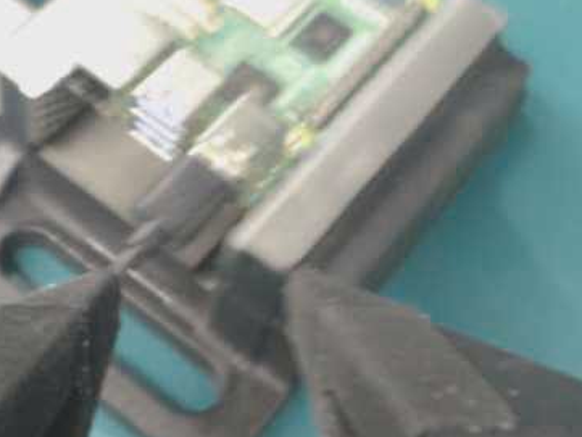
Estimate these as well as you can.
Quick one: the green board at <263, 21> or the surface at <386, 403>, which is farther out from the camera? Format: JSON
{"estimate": "green board at <263, 21>"}
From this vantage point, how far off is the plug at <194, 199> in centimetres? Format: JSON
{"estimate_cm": 23.6}
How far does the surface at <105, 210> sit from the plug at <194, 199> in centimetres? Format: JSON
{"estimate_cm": 4.0}
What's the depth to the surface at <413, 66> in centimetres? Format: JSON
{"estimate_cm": 26.8}
